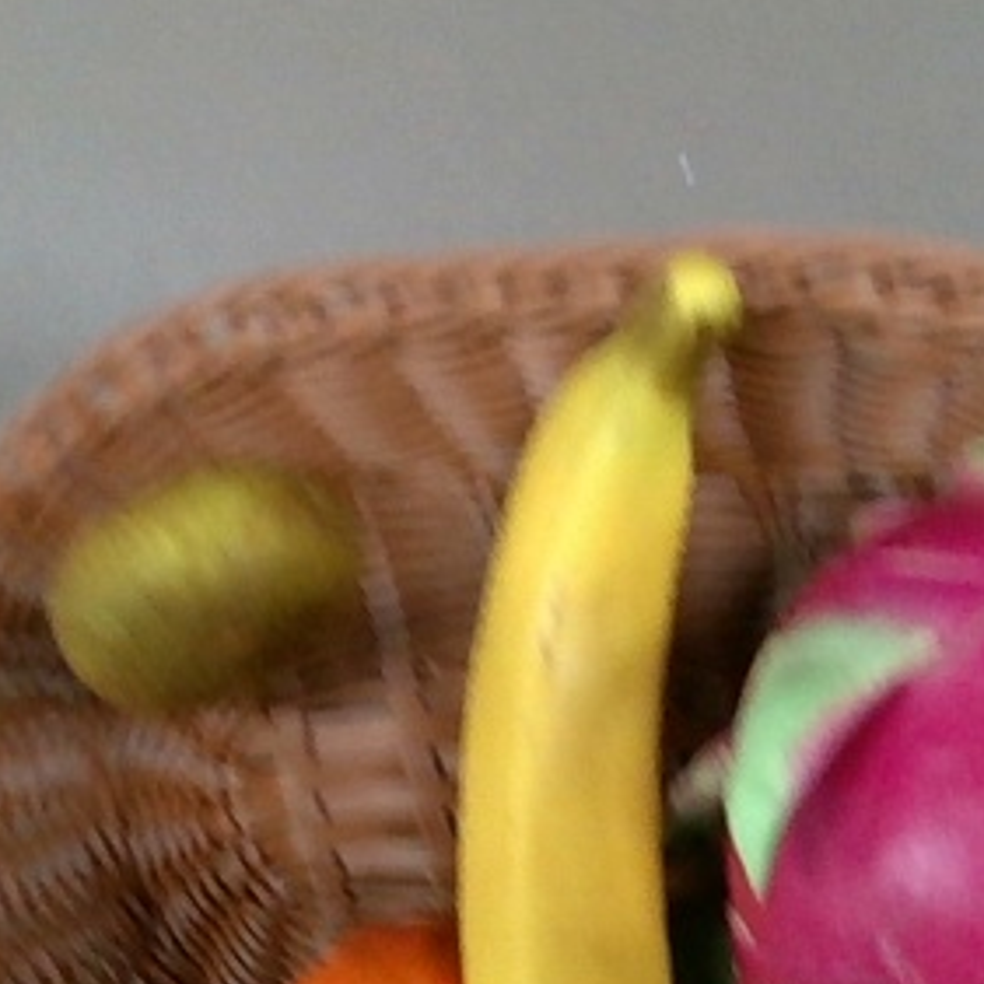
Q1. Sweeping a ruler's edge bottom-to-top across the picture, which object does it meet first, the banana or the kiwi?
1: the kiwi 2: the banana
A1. 2

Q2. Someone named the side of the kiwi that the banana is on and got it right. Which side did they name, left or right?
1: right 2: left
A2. 1

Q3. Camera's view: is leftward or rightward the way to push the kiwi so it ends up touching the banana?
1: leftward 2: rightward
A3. 2

